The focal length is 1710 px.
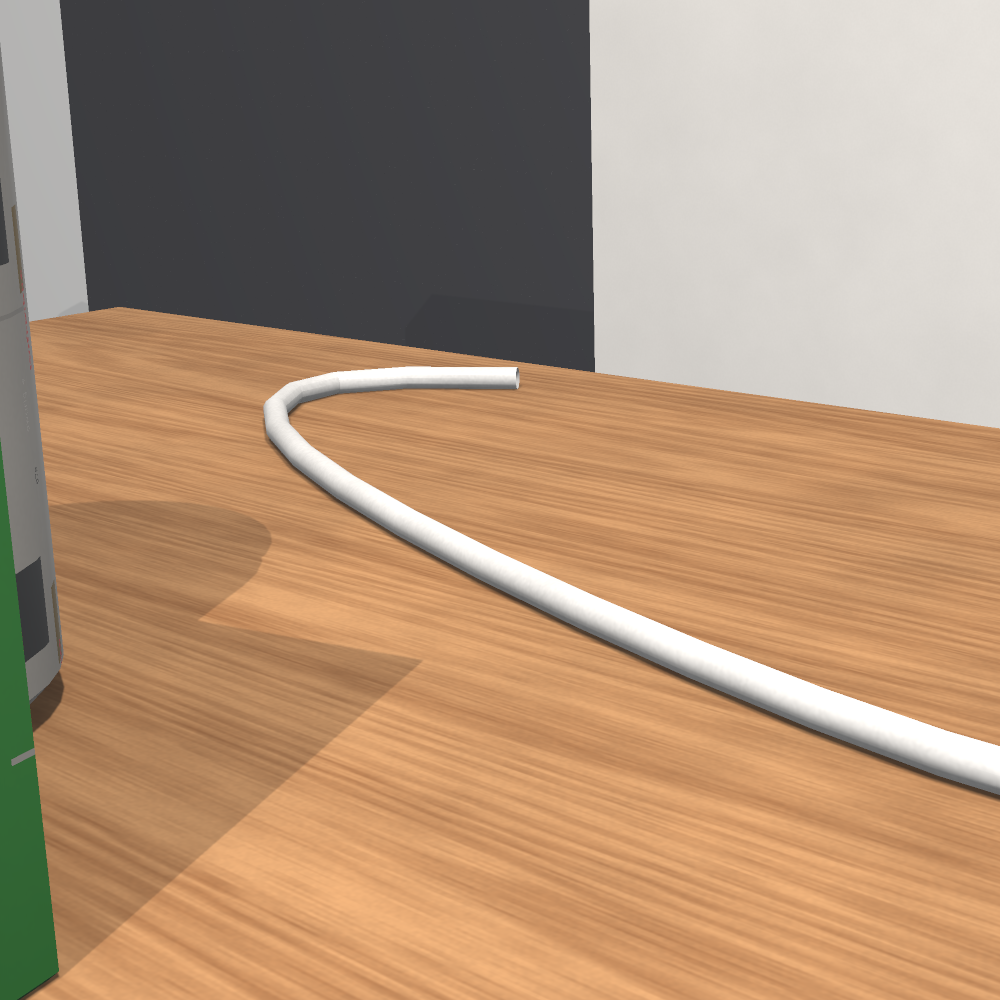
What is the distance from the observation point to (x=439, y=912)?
0.576 feet

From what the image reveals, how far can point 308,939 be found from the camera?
0.171m

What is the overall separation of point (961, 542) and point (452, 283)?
141.9cm

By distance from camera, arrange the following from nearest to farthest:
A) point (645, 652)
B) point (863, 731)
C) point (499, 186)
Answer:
point (863, 731), point (645, 652), point (499, 186)

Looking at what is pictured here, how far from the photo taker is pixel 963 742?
7.85 inches

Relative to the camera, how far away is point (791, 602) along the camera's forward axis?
0.872 ft

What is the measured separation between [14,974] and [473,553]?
13.2cm

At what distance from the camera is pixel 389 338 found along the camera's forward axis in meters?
1.767

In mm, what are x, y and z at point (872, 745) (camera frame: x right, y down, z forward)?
(45, 30, 208)

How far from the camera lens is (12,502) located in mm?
214

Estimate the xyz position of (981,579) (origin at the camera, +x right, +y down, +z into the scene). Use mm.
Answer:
(77, 13, 274)

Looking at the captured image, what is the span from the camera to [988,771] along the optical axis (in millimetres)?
196

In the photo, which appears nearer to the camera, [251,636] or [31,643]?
[31,643]

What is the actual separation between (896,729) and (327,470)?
0.157 m

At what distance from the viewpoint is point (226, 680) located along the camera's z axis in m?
0.241

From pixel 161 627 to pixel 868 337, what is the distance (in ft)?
1.611

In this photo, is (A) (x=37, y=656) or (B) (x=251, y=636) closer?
(A) (x=37, y=656)

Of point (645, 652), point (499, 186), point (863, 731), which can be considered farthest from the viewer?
point (499, 186)

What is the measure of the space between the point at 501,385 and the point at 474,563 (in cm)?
15.6

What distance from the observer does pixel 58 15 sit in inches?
141.70

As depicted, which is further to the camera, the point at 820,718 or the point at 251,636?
the point at 251,636

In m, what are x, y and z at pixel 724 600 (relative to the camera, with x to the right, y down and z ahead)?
(0.035, 0.016, 0.268)

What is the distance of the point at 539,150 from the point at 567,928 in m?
1.453
